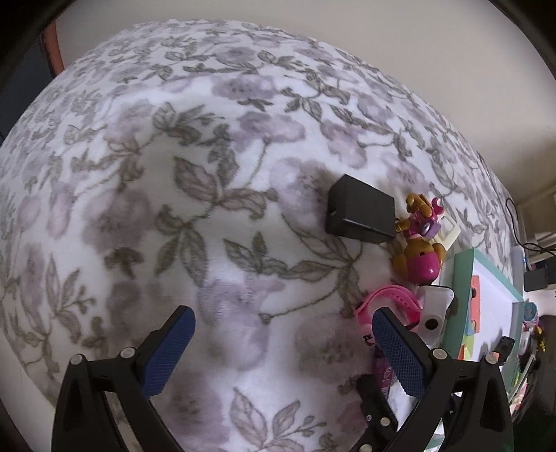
How far into the scene is the surface at (340, 363), counting from the camera? Tell me briefly.
About 13.9 cm.

what depth is the surface at (409, 153) at
Tell me briefly.
Maybe 21.7 cm.

The surface at (261, 140): less than 9 cm from camera? Return a boolean.
false

Is the surface at (450, 243) nearer to the point the photo was taken from than the surface at (403, 125)? Return a boolean.
true

Need depth of the surface at (367, 115) from the camera. Tell me briefly.
Depth: 21.6 cm.

